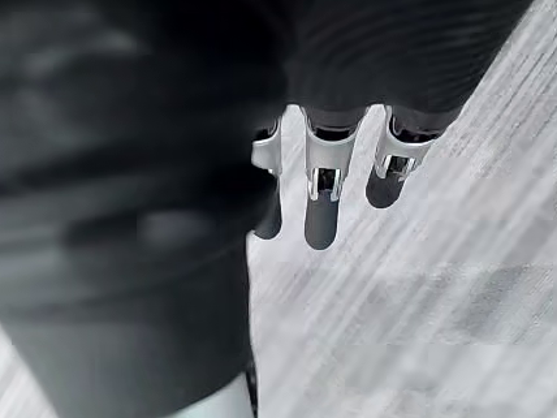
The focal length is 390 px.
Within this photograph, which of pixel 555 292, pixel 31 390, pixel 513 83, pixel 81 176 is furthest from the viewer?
pixel 31 390

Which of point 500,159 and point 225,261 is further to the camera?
point 500,159

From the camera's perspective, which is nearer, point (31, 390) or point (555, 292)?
point (555, 292)

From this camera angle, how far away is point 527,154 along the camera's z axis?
0.50 m

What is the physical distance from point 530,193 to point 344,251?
0.809ft

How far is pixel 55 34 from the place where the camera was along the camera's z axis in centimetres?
4.1

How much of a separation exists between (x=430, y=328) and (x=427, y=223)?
0.462 feet

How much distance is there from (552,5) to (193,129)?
2.133 feet

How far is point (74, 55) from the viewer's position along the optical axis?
0.04 metres

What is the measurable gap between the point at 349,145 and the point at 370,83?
55 millimetres

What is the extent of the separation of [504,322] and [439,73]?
48.5 cm

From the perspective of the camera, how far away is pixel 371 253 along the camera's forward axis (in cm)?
54.7

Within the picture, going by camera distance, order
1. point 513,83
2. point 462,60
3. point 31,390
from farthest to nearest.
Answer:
point 31,390, point 513,83, point 462,60

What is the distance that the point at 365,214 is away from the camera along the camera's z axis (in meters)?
0.56

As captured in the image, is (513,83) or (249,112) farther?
(513,83)

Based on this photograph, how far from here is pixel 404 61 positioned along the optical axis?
0.07 meters

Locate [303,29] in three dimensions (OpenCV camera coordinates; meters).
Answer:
(0.004, -0.028, 0.065)

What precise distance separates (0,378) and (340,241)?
2.559ft

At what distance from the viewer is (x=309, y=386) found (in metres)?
0.54

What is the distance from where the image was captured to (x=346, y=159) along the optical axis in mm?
144

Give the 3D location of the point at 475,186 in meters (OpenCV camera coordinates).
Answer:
(0.258, -0.028, 0.512)

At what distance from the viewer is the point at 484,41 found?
0.07 m

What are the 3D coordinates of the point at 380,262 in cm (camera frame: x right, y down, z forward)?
(14.3, 7.5, 53.8)
